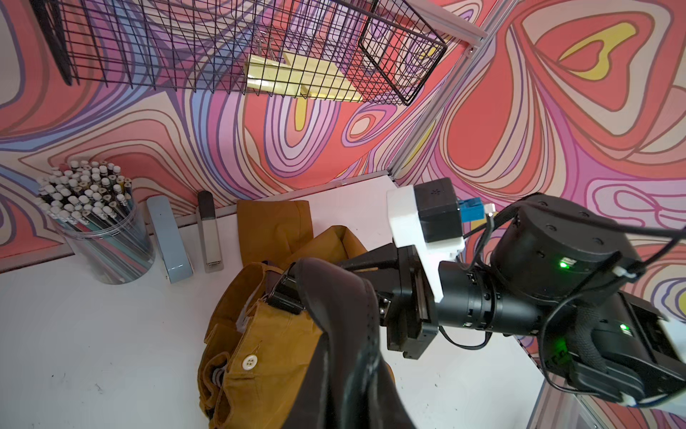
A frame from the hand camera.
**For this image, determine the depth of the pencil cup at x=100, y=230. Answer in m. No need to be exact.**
0.30m

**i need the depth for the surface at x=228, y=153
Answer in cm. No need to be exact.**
49cm

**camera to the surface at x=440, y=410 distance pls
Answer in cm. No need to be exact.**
48cm

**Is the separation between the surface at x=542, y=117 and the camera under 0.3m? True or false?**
false

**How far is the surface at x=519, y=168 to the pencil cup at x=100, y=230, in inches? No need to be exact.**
33in

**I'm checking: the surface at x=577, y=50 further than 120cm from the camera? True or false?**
false

